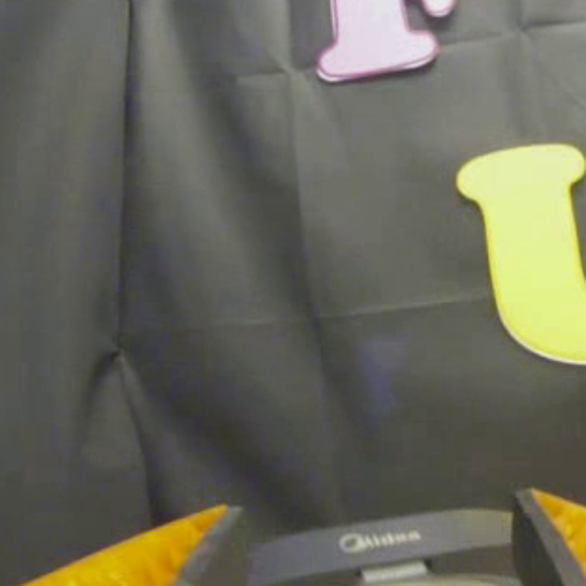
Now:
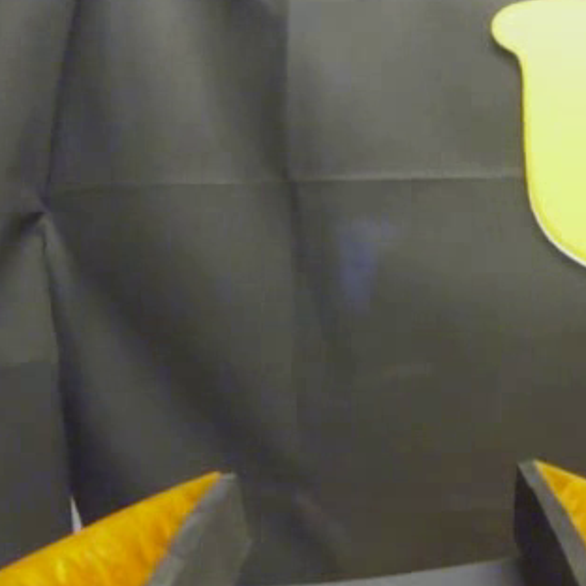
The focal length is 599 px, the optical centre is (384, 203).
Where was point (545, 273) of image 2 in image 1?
[524, 365]
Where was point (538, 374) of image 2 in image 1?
[527, 443]
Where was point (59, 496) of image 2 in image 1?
hidden
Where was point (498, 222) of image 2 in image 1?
[482, 331]
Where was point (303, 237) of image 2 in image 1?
[332, 356]
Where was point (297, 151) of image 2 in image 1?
[320, 290]
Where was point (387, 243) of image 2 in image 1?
[397, 355]
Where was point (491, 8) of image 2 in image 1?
[455, 164]
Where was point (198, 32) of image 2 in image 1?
[228, 199]
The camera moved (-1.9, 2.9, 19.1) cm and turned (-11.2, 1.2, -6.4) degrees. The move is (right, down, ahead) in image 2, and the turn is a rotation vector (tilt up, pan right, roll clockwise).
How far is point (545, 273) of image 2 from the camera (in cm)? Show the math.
Match in image 1: (524, 365)
Lens distortion: too large to triangulate
Depth ≈ 57.6 cm
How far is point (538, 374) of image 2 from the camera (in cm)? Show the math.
Match in image 1: (527, 443)
Lens distortion: too large to triangulate
Depth ≈ 57.4 cm
